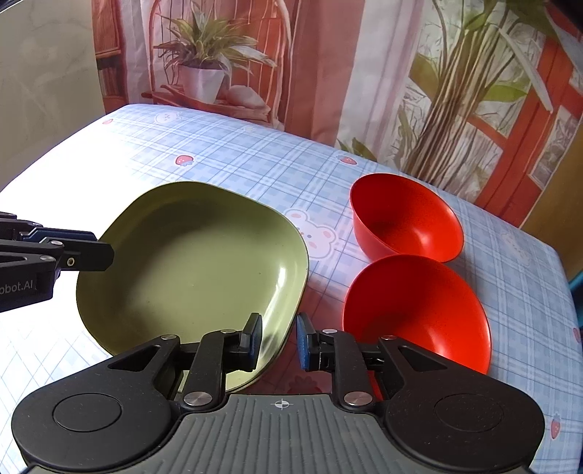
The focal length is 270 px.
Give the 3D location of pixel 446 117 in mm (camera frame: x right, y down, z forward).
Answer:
(269, -219, 333)

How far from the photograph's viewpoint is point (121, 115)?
43.8 centimetres

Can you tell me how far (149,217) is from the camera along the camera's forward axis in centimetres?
19.1

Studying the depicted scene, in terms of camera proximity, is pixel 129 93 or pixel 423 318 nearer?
pixel 423 318

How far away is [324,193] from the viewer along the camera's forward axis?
30.7cm

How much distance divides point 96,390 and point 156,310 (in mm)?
114

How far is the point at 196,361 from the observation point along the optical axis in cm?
7.3

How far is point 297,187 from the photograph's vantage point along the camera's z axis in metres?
0.310

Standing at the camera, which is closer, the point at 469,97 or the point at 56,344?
the point at 56,344

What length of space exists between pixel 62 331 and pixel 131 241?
109 millimetres

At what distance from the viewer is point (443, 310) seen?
185mm

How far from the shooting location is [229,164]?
329 mm

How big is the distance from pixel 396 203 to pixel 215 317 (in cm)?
21.7

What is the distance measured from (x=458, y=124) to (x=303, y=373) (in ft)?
1.400

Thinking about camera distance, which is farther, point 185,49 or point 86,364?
point 185,49

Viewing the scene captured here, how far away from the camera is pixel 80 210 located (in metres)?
0.262

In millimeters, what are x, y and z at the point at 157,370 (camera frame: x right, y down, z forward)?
(-33, 32, 65)

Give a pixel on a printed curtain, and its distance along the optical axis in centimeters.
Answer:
[328, 66], 38.0 centimeters
